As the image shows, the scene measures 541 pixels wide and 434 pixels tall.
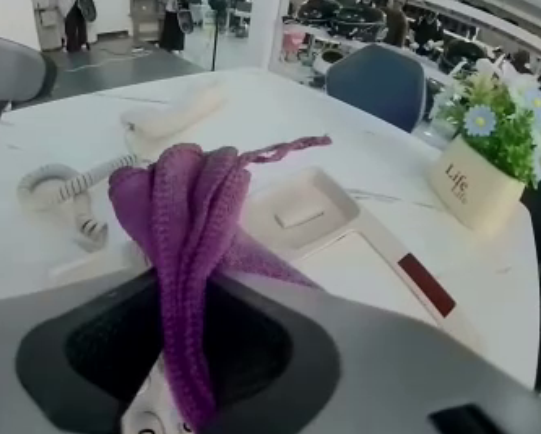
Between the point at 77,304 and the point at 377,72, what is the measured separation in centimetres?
117.0

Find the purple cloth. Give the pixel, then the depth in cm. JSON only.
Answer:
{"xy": [187, 195], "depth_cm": 9.8}

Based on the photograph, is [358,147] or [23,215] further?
[358,147]

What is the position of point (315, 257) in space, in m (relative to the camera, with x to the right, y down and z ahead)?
(0.025, 0.023, 0.146)

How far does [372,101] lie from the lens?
37.63 inches

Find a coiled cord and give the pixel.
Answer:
(60,189)

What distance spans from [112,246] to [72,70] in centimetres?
329.3

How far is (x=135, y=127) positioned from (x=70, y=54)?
13.474ft

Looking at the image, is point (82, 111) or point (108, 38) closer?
point (82, 111)

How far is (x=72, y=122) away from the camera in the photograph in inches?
10.17

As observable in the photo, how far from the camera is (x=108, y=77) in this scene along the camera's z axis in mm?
1990

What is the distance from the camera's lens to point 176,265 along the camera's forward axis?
9.5 cm

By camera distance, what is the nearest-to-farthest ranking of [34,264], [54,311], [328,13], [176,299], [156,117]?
[54,311] < [176,299] < [34,264] < [156,117] < [328,13]

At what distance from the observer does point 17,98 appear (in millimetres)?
60

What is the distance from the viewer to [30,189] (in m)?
0.162

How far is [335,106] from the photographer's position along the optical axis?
1.597ft

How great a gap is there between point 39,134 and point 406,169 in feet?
1.757

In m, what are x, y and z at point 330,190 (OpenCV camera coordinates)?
(0.042, -0.017, 0.177)

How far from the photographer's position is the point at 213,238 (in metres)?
0.100
